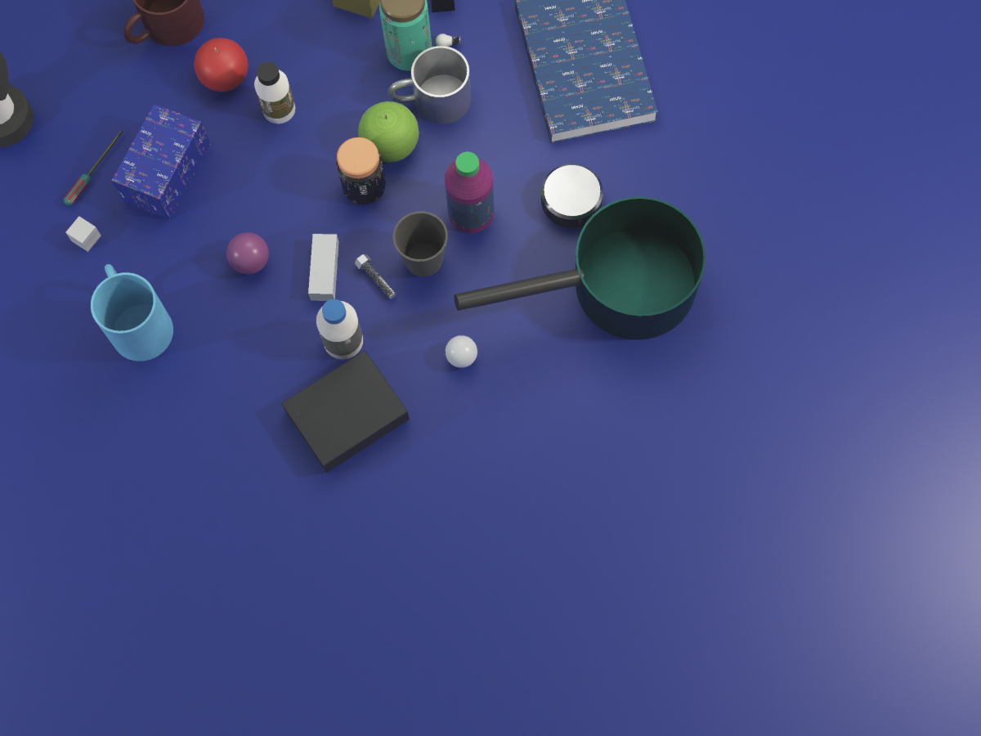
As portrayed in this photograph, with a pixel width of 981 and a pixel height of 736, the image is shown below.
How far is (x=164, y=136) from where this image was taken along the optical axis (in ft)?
7.038

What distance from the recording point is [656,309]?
83.13 inches

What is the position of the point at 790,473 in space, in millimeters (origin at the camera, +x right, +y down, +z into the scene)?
(392, 137, 2035)

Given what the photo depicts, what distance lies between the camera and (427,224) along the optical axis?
2.108 m

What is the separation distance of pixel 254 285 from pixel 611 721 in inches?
29.77

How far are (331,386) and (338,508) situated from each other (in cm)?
16.0

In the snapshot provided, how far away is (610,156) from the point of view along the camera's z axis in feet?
7.199

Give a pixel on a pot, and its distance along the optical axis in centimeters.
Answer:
(623, 270), 213.2 centimeters

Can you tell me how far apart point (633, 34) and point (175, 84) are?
662 mm

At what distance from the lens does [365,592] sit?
1996mm

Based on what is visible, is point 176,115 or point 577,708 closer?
point 577,708

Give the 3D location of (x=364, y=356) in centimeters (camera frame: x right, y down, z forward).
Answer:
(-16.7, -1.5, 206.4)

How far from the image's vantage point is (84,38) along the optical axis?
2.277m

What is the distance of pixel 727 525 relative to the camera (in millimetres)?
2014

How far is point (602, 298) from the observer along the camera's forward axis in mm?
2119

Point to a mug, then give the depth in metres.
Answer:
(167, 21), 2.208 metres

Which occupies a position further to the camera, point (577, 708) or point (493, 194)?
point (493, 194)

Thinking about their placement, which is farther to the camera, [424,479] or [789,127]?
[789,127]

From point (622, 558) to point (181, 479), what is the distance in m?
0.587
